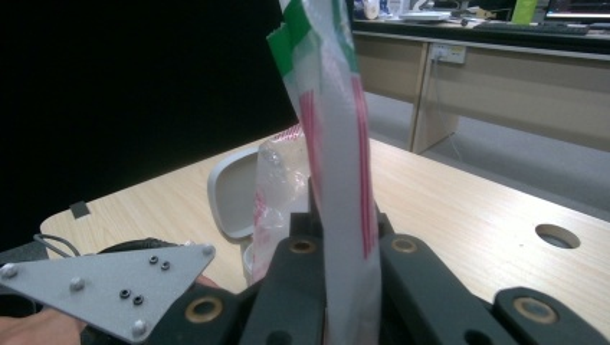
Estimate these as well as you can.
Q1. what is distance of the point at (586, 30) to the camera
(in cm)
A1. 122 centimeters

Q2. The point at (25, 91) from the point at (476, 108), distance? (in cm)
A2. 182 centimeters

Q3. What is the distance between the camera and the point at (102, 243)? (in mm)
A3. 425 millimeters

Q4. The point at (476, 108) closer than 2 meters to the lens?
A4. yes

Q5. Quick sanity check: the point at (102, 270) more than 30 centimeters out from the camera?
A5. no

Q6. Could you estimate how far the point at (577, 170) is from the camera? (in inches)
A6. 73 inches

